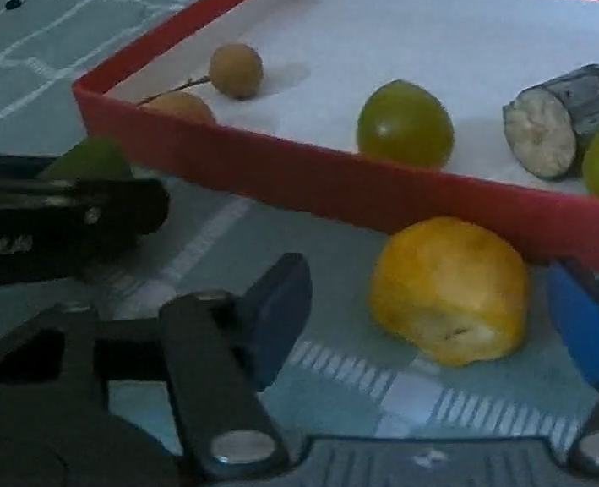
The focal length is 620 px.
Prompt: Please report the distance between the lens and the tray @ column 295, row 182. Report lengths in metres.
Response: 0.213

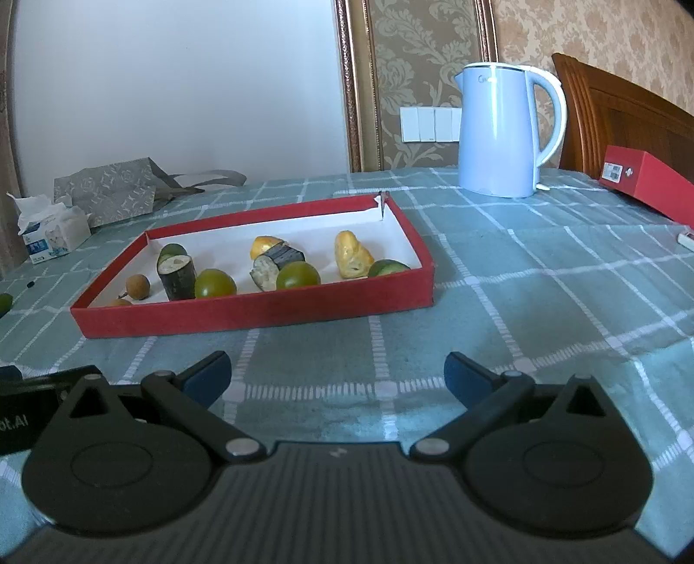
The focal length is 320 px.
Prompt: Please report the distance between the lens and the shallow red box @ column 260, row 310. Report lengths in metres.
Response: 0.223

